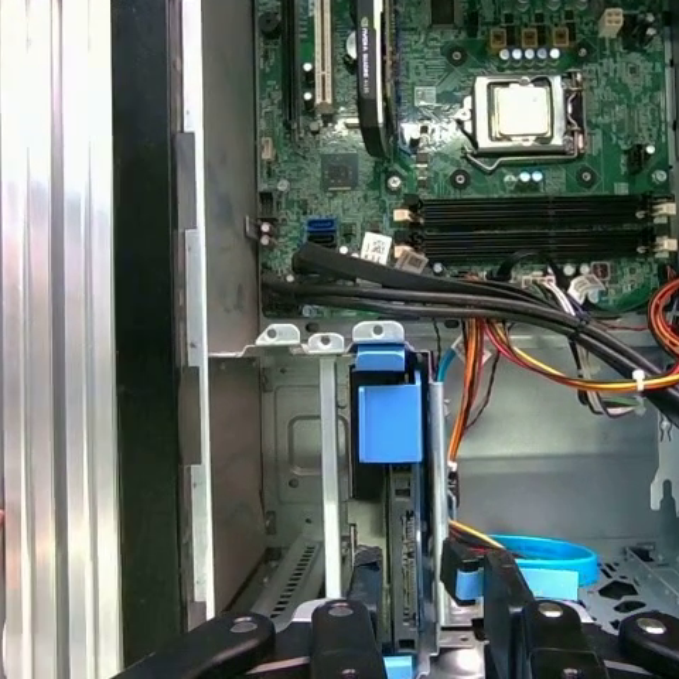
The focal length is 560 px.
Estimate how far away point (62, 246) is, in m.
0.349
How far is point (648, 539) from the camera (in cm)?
34.4
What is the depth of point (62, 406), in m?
0.348
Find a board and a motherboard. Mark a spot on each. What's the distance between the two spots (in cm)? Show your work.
Board: at (317, 170), depth: about 33.4 cm
Motherboard: at (453, 137), depth: about 33.3 cm
Gap in the image plane: about 8.3 cm
Depth gap = 33.4 - 33.3 = 0.1 cm
Total distance = sqrt(gap in the image plane^2 + depth gap^2) = sqrt(8.3^2 + 0.1^2) = 8.3 cm
